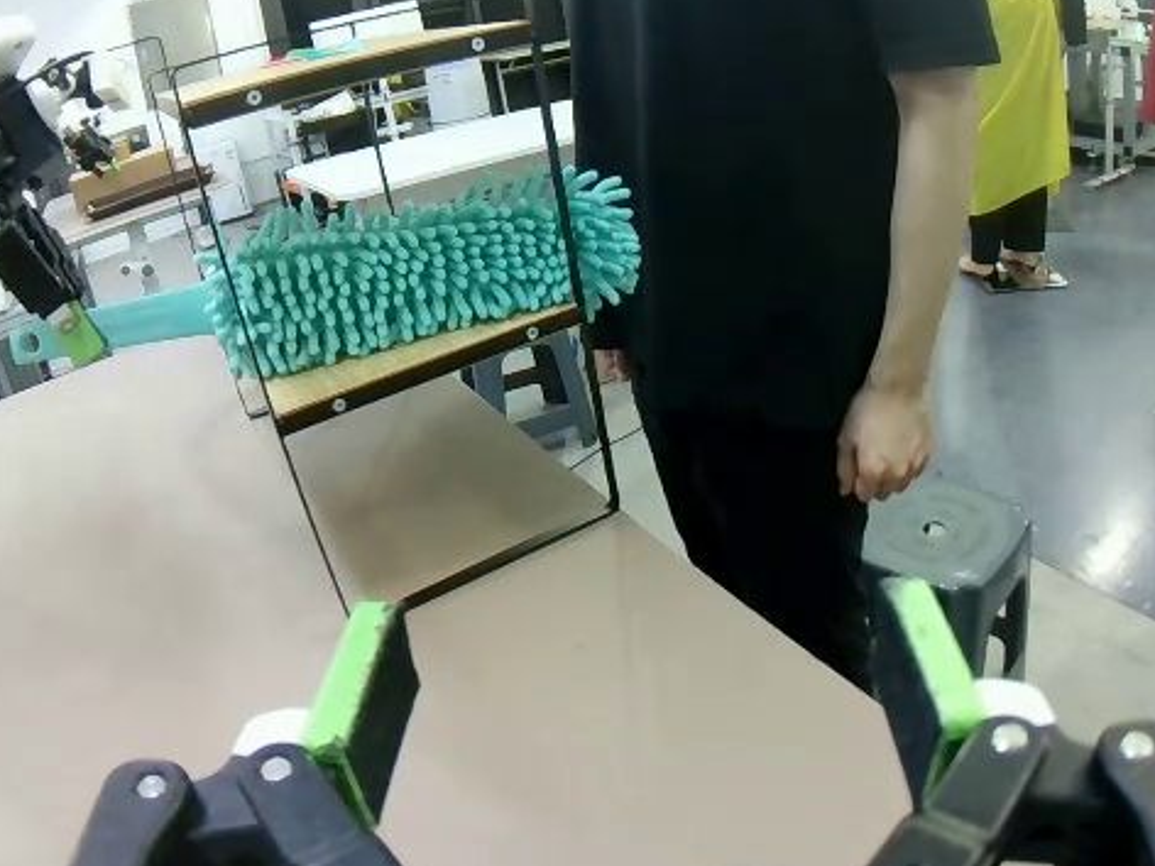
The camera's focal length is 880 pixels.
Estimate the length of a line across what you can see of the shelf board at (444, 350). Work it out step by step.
Real span ≈ 20.3 cm
Edge pixels: (271, 409), (575, 307)
Span in the image = √((575 − 271)² + (409 − 307)²) = 321 px
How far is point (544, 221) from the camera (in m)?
0.580
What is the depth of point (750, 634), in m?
0.494
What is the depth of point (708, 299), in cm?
72.7
